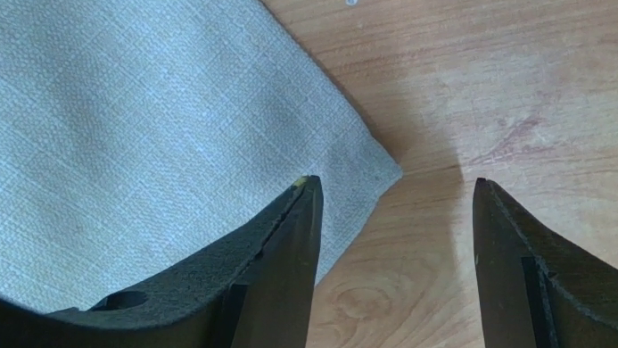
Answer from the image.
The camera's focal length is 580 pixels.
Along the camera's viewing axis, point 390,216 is 16.5 centimeters out.
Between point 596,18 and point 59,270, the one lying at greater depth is point 59,270.
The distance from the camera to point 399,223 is 16.6 centimeters.
